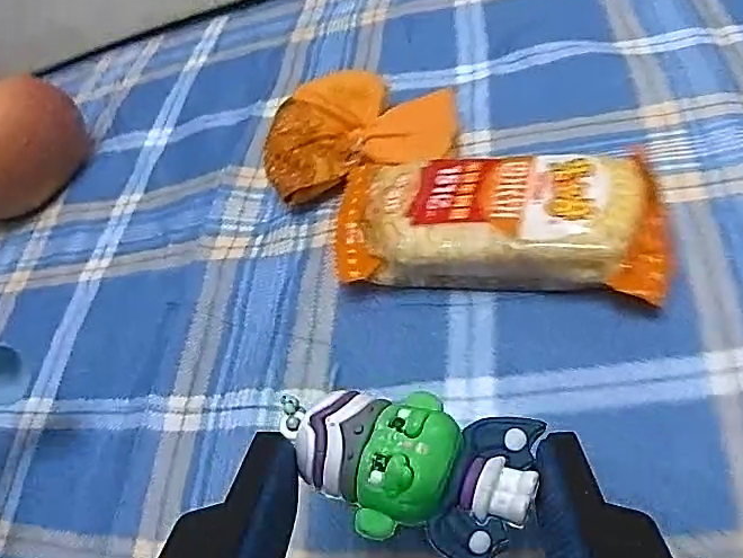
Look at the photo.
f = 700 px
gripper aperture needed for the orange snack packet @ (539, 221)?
37 mm
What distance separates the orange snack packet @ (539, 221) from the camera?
178 mm
